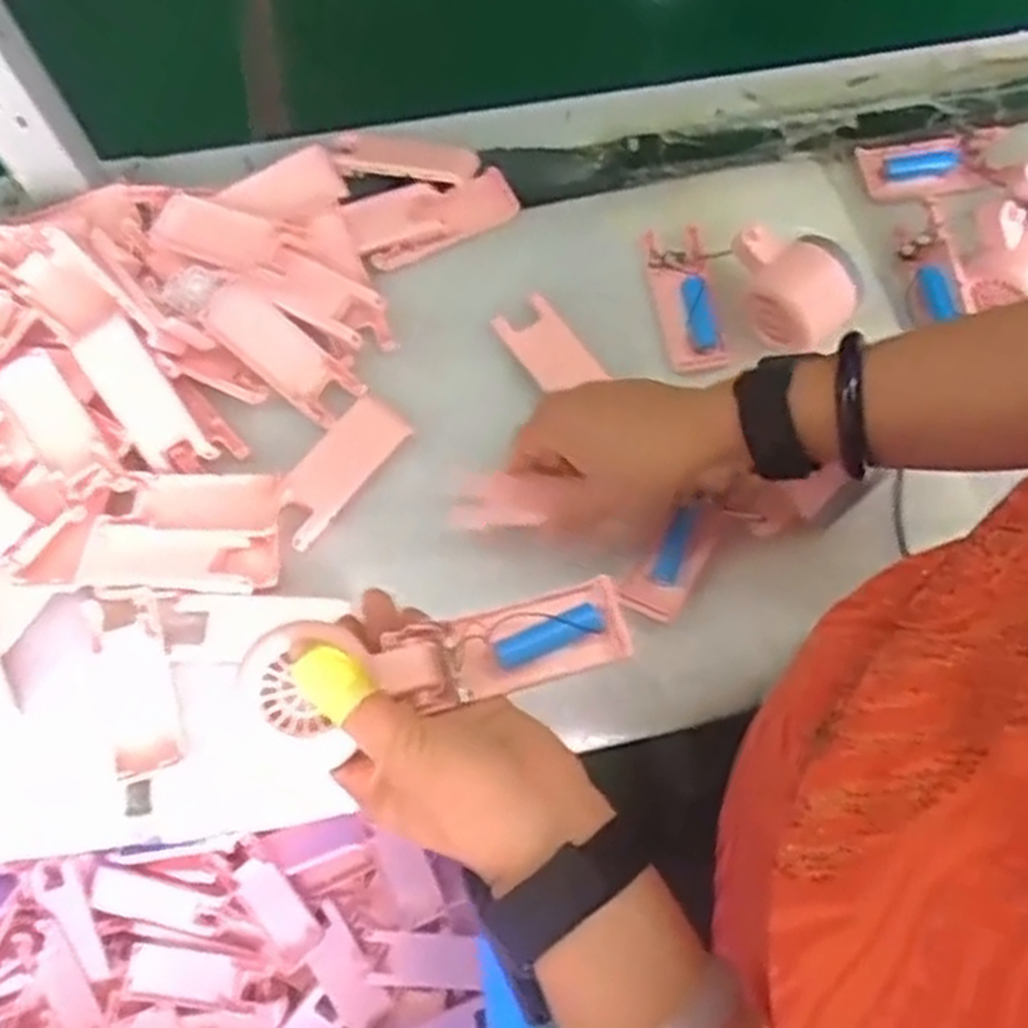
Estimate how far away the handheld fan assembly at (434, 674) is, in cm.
42.3
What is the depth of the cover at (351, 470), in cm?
60.7
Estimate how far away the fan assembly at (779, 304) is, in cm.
61.5
